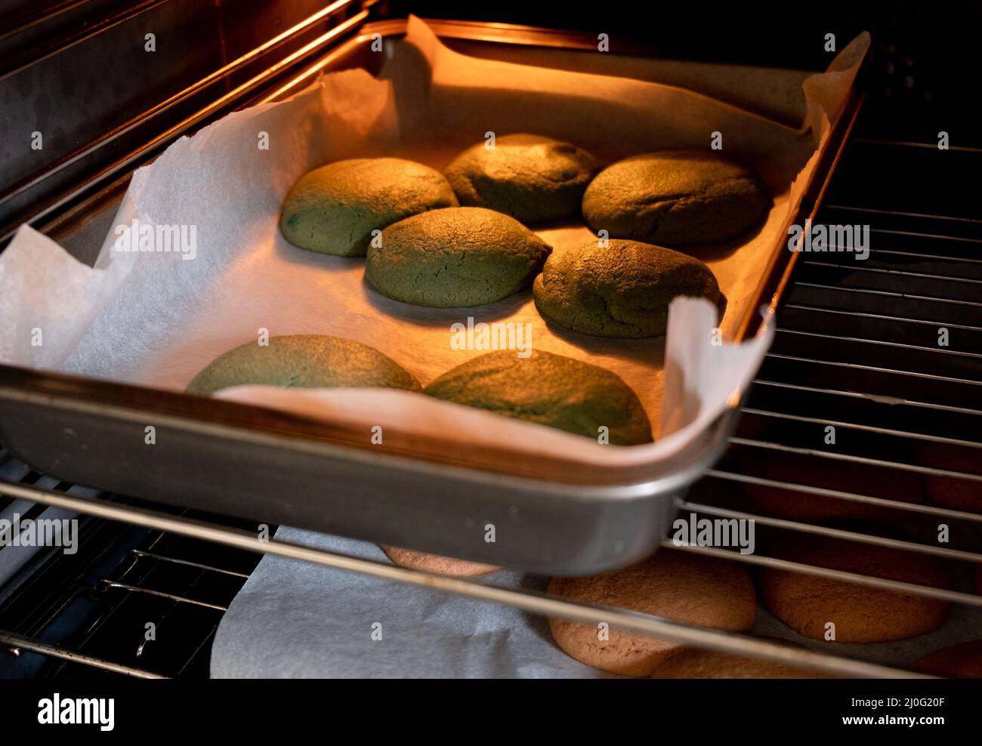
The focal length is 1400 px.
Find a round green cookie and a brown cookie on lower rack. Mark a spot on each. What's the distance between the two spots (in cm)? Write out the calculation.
Round green cookie: at (301, 365), depth: about 53.2 cm
Brown cookie on lower rack: at (657, 598), depth: about 51.1 cm
Gap across the image: about 15.7 cm
Depth gap = 53.2 - 51.1 = 2.1 cm
Total distance = sqrt(gap across the image^2 + depth gap^2) = sqrt(15.7^2 + 2.1^2) = 15.8 cm
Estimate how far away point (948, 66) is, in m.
0.622
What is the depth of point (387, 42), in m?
0.741
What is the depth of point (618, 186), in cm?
67.1
